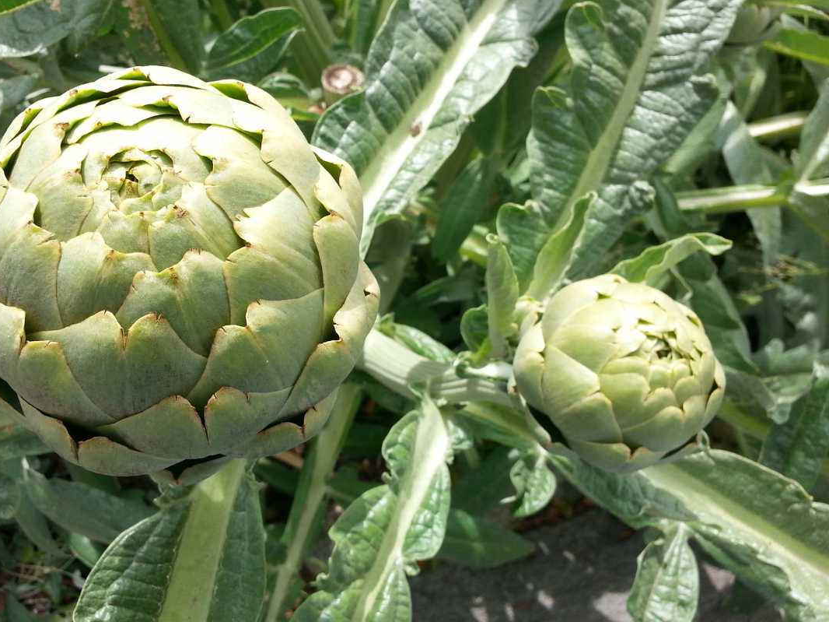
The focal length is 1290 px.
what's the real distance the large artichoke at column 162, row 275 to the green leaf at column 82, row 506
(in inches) The actual distance between the large artichoke at column 162, row 275 and the green leaf at column 82, row 506 is close to 7.2 inches.
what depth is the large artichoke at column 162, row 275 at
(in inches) From where the picture was taken, the large artichoke at column 162, row 275 is about 13.3 inches away.
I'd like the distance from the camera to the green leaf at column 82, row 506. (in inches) The estimated depth of the green leaf at column 82, row 506 from the camera is 19.3 inches.
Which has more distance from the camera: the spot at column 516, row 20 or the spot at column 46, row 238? Between the spot at column 46, row 238 and the spot at column 516, row 20, the greater distance from the camera belongs to the spot at column 516, row 20.
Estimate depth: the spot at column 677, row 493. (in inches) The scene depth at the spot at column 677, row 493 is 18.5 inches.
